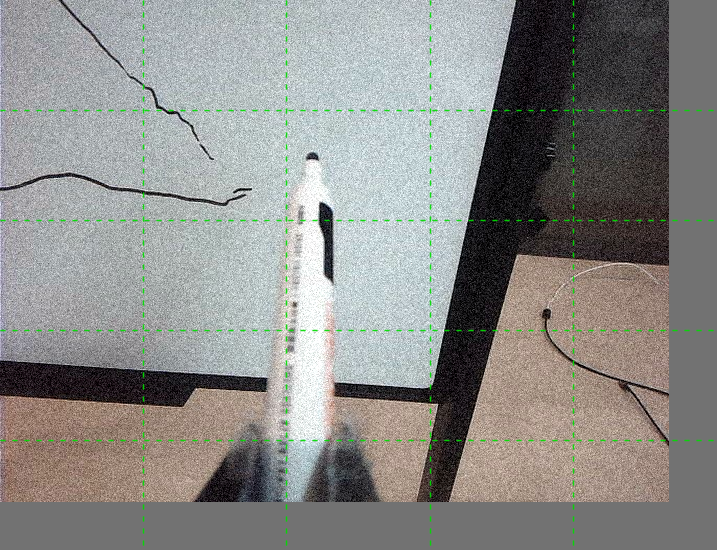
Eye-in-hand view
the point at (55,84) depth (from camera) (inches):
12.2
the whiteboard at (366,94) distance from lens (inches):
12.2
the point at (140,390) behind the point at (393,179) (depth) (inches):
3.6
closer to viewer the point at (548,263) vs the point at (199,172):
point at (199,172)
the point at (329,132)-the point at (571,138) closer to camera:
point at (329,132)
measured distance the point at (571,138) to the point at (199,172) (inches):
84.0
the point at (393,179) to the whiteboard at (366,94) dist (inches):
2.4
